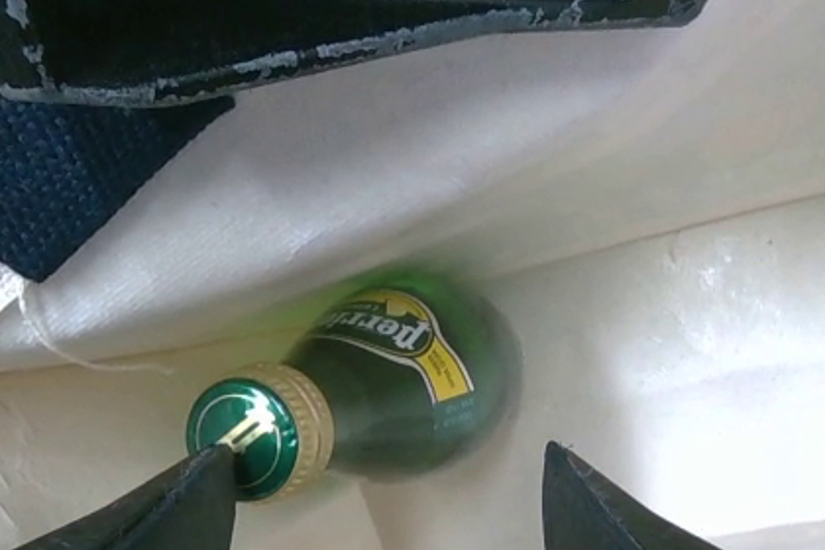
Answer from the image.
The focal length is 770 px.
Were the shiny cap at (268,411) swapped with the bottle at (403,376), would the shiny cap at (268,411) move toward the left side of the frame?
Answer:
no
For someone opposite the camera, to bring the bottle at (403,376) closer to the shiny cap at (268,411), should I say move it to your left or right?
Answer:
right
